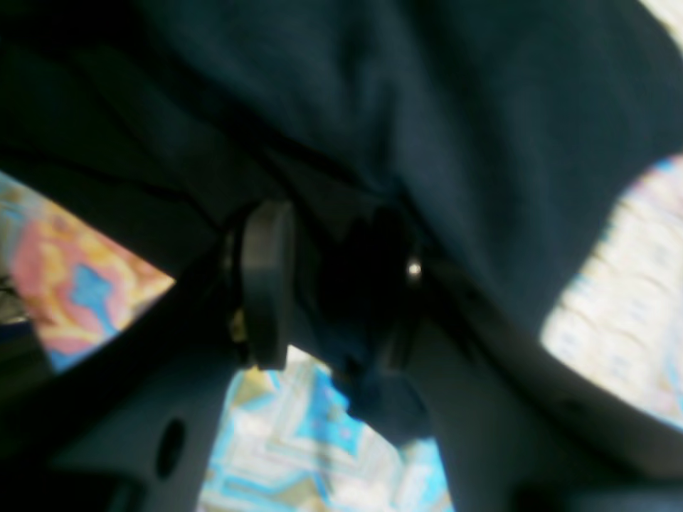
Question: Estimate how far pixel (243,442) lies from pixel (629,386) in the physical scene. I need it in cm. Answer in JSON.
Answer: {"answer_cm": 17.6}

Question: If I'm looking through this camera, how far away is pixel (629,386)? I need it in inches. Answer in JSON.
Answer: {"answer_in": 7.3}

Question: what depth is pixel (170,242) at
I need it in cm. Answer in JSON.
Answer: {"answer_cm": 14.4}

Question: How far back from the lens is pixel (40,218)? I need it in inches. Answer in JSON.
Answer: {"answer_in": 5.4}

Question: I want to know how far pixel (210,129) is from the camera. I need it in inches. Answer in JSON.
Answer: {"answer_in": 5.1}

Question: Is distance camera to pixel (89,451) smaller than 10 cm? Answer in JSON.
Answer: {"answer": true}

